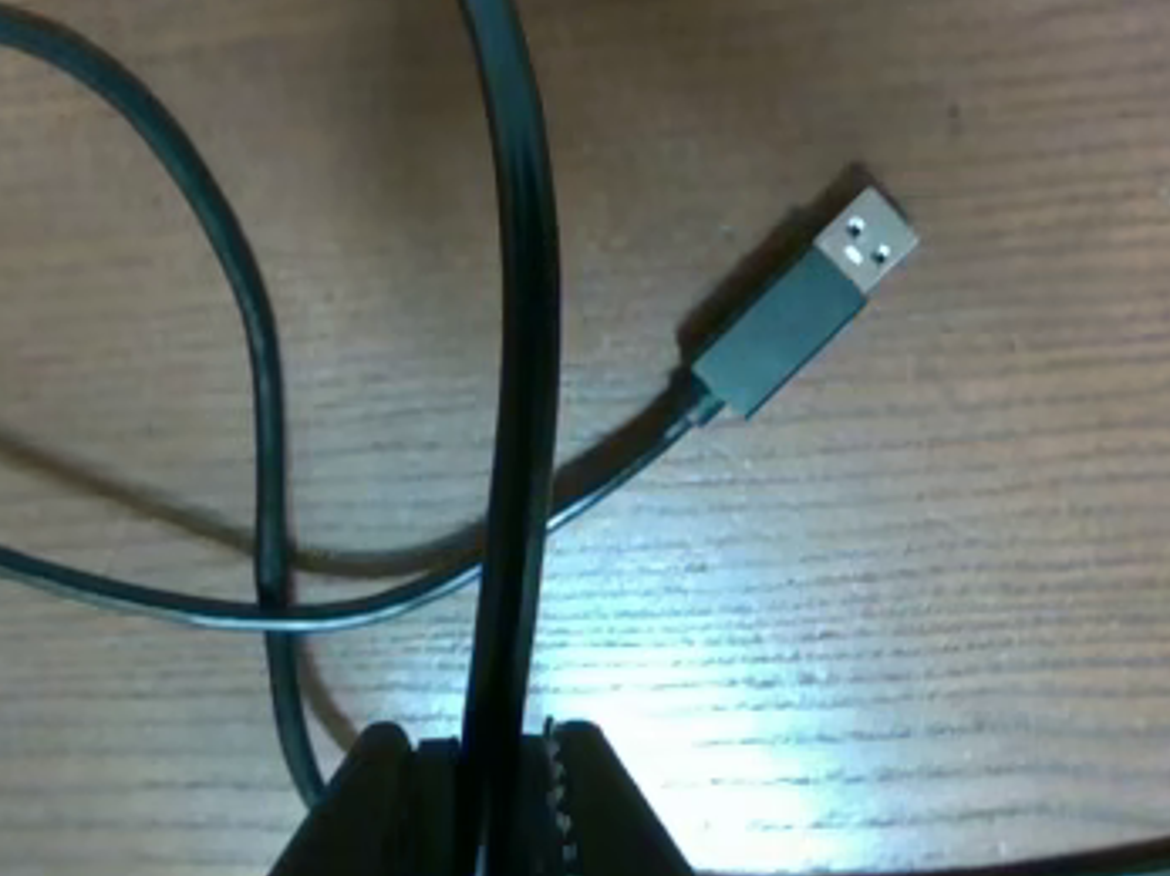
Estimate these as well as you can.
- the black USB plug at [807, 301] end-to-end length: 42 millimeters
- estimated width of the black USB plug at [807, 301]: 13 millimeters
